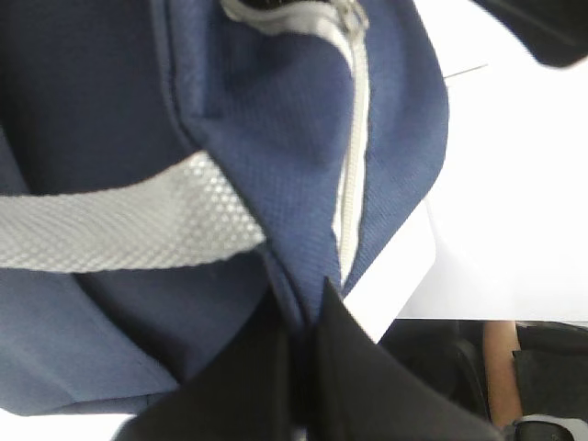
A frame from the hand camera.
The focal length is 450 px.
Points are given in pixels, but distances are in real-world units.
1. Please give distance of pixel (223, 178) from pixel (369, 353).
0.042 m
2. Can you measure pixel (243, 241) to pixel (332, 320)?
0.024 m
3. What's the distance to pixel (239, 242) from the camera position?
0.089 m
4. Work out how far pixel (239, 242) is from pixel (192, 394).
0.031 m
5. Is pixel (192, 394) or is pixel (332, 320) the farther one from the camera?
Pixel (332, 320)
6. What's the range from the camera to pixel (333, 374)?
0.074 m
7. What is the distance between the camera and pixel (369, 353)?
0.081 m
